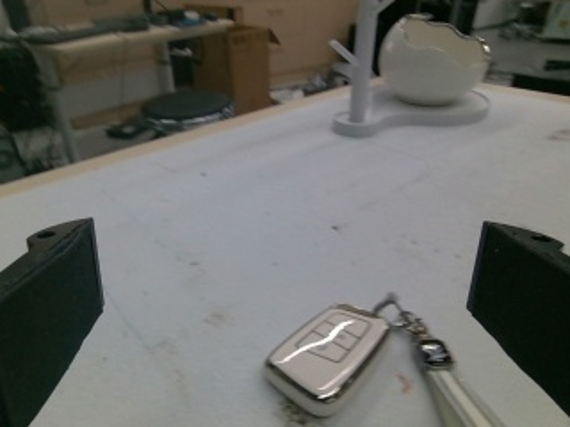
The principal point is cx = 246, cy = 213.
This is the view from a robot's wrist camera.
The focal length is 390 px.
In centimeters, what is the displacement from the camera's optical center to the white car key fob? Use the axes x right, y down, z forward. (3.5, 7.3, 18.6)
